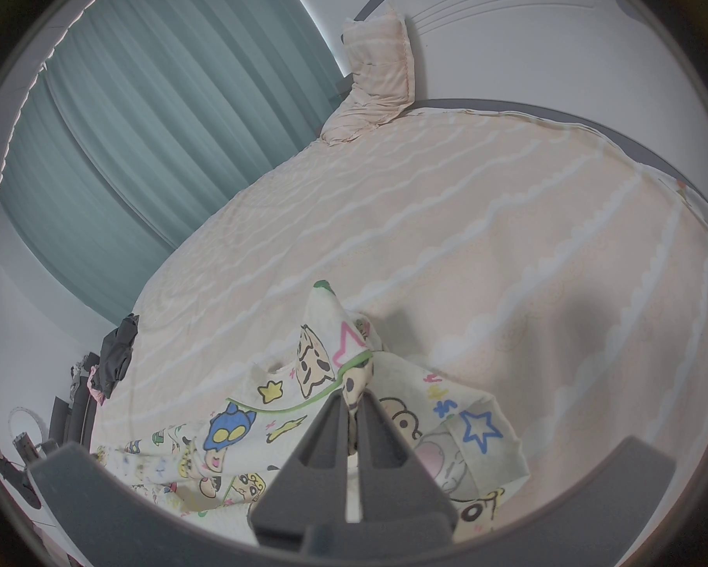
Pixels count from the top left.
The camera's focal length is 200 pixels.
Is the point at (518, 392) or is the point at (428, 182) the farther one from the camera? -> the point at (428, 182)
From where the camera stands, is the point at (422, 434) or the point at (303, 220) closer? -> the point at (422, 434)
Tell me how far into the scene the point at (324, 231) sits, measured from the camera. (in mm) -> 274mm
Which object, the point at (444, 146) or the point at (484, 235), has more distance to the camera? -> the point at (444, 146)
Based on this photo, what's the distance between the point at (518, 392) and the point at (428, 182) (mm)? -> 255mm
